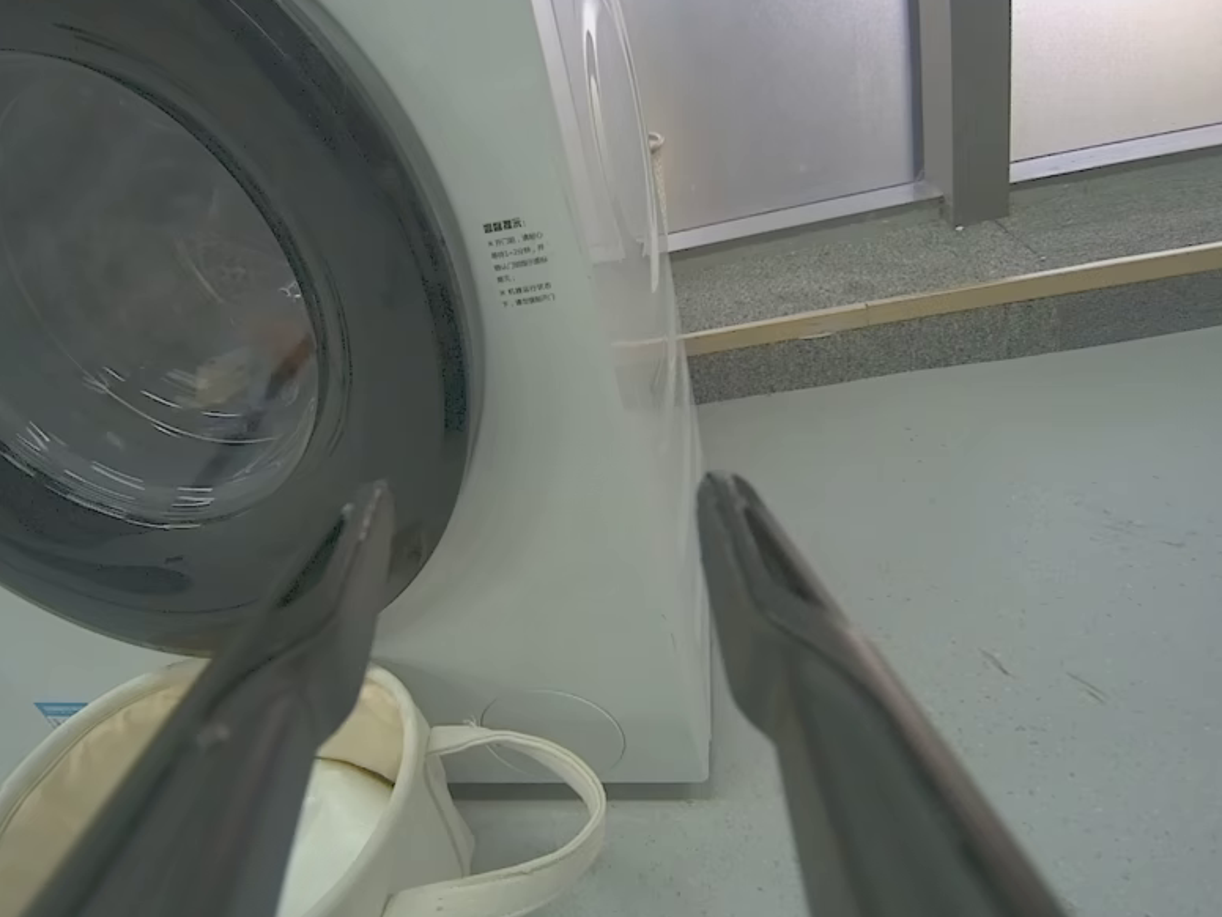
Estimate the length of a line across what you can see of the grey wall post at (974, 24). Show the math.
Physical size ≈ 12.5 cm
Opposite edges: (916, 26), (1010, 23)
Size in the image = √((1010 - 916)² + (26 - 23)²) = 94 px
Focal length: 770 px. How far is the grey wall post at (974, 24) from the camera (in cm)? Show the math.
Distance from the camera = focal length × physical size / size in the image = 770 × 12.5 / 94 = 102.4 cm
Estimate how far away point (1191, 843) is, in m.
0.488
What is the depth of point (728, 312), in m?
1.141
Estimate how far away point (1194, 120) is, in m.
1.141
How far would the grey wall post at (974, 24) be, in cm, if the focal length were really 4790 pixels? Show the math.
Distance from the camera = focal length × physical size / size in the image = 4790 × 12.5 / 94 = 637.0 cm
